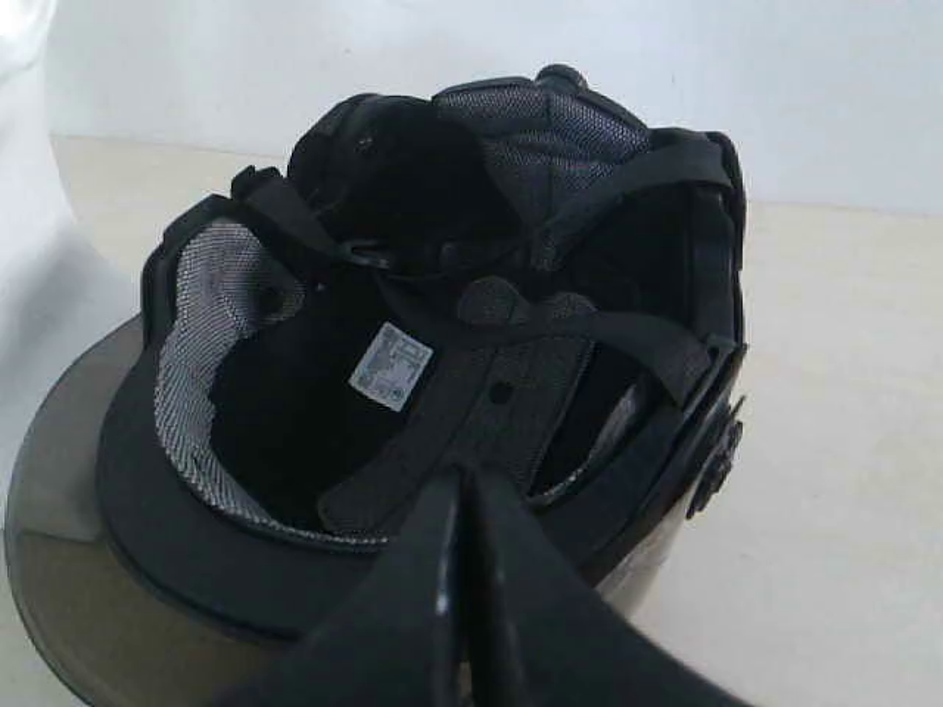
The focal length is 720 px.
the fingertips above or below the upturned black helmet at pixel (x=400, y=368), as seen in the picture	below
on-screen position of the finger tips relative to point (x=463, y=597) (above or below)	above
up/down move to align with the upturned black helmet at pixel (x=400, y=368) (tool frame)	down 8 cm
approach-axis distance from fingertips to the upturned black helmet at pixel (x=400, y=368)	25 cm
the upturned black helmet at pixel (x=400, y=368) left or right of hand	left
